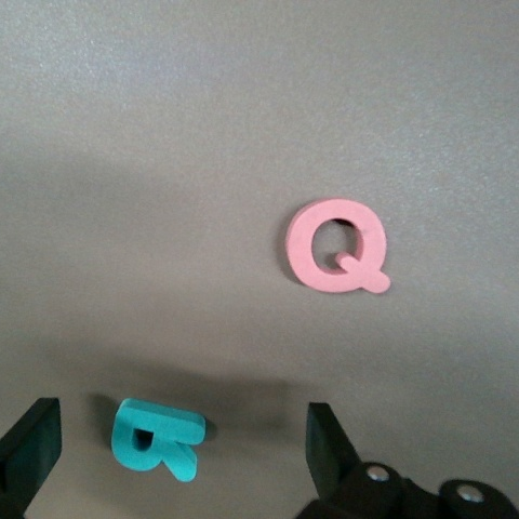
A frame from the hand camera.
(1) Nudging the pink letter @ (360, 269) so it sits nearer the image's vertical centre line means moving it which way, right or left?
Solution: left
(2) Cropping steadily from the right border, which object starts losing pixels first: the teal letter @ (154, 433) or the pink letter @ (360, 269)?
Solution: the pink letter
